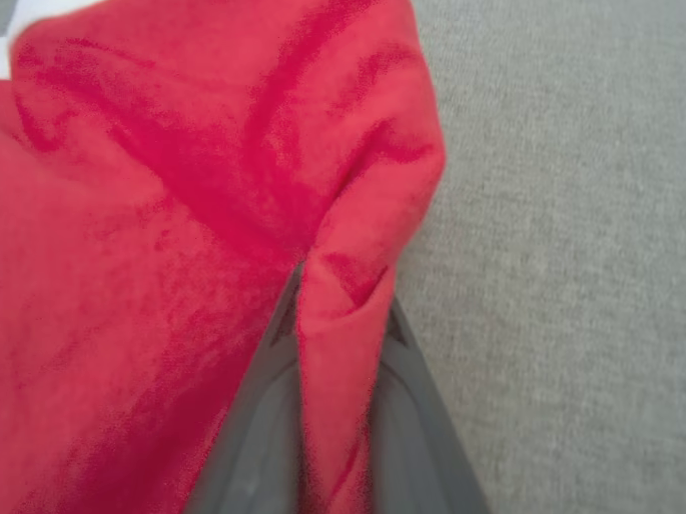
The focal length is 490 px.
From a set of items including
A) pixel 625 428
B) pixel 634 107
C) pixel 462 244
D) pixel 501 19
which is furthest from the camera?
pixel 501 19

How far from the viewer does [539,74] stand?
0.184 meters

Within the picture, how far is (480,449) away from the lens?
0.109 meters

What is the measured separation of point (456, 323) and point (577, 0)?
186 millimetres

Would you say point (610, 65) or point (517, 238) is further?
point (610, 65)

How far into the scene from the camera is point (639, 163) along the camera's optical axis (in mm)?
155

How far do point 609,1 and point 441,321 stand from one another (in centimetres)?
19.4

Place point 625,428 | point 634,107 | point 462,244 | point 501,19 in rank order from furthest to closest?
1. point 501,19
2. point 634,107
3. point 462,244
4. point 625,428

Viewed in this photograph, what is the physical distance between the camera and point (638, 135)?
163mm

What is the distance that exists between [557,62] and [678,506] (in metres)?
0.158

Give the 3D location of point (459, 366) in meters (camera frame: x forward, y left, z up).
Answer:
(0.119, -0.029, -0.027)

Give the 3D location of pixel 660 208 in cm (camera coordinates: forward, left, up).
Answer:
(14.4, -9.6, 1.5)

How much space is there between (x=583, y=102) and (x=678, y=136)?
0.110 feet

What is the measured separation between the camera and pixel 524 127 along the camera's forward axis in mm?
166

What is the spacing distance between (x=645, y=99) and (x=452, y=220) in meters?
0.097

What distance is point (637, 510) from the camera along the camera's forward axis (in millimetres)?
101

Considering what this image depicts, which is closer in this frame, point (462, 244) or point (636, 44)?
point (462, 244)

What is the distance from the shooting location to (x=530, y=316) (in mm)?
126

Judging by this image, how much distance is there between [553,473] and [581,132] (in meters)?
0.113

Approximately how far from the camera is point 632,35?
0.663 feet

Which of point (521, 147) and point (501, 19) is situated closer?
point (521, 147)

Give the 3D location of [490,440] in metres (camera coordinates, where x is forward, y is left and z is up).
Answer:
(0.110, -0.034, -0.042)

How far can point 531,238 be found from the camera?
0.139 meters
